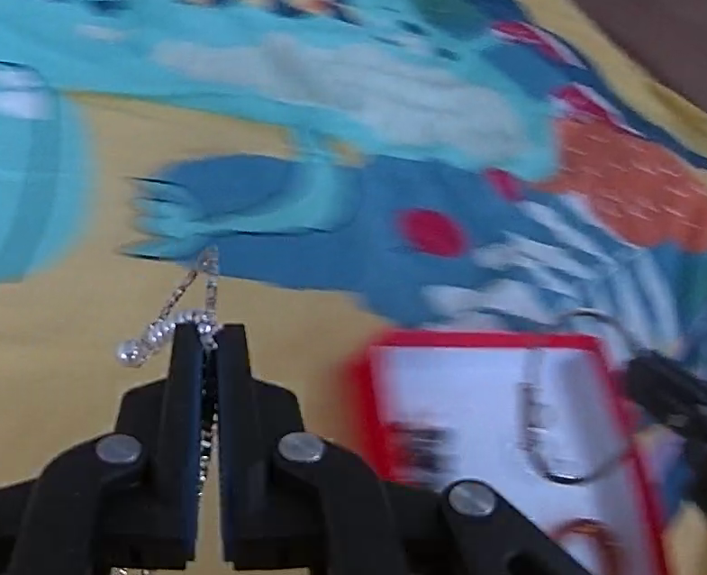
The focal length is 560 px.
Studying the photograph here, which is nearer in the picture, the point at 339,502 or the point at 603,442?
the point at 339,502

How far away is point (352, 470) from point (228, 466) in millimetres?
19

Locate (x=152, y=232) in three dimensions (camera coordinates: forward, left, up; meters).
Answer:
(0.336, 0.128, 0.034)

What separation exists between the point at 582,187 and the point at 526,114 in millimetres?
134

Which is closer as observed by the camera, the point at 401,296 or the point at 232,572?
the point at 232,572

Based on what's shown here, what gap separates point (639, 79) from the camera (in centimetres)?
80.5

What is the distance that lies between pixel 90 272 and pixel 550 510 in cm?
33.1

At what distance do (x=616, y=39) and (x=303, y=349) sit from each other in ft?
3.473

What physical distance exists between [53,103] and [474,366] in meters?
0.372

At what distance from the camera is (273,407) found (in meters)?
0.097

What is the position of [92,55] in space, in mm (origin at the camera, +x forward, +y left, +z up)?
(429, 232, 209)

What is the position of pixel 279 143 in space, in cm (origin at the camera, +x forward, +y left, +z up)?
(44.5, 6.0, 11.9)

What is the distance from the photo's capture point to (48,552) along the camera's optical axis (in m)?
0.055

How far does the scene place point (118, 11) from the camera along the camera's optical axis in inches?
19.66

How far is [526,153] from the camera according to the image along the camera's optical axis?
626 millimetres

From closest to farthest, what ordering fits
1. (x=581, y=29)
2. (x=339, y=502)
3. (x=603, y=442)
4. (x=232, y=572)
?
(x=339, y=502) → (x=232, y=572) → (x=603, y=442) → (x=581, y=29)

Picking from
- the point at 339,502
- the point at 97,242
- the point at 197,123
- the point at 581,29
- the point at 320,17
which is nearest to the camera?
the point at 339,502

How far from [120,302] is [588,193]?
20.75 inches

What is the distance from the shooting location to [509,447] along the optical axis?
351mm

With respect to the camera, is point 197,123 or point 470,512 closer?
point 470,512

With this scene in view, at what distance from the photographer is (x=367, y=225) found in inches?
16.80

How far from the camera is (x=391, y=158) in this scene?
503 millimetres

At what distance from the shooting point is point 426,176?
1.660 ft
